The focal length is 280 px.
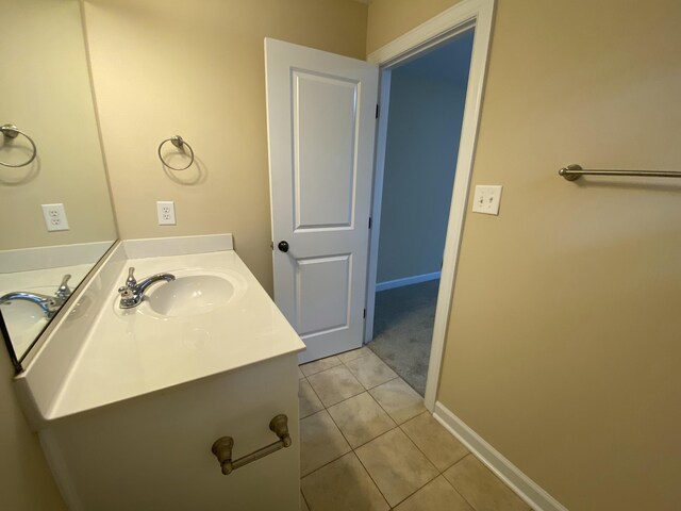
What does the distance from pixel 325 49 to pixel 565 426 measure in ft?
6.99

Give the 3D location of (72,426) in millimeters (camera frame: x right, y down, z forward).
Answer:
(-525, 335, 542)

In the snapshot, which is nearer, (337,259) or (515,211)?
(515,211)

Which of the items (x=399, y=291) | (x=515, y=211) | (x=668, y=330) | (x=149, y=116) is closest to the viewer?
(x=668, y=330)

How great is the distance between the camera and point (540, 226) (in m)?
1.01

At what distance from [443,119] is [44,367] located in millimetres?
3506

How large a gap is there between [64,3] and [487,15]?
1572 millimetres

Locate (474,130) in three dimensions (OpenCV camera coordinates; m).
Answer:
(0.56, -0.52, 1.16)

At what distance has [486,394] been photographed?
1.27 m

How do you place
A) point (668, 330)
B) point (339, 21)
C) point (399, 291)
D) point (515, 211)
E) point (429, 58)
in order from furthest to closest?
point (399, 291), point (429, 58), point (339, 21), point (515, 211), point (668, 330)

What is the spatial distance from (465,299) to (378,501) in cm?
93

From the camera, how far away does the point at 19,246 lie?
2.14 feet

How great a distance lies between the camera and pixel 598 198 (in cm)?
86

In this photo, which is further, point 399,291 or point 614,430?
point 399,291

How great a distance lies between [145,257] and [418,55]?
69.4 inches

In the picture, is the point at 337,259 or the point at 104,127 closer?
the point at 104,127

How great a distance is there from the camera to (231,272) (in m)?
1.26

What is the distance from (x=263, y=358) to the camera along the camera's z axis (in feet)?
2.24

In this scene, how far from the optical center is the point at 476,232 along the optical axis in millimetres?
1229

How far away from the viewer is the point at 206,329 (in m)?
0.80

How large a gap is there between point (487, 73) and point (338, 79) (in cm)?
79

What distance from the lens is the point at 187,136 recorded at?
4.56 ft

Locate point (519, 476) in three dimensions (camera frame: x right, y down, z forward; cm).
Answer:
(76, 93, 117)
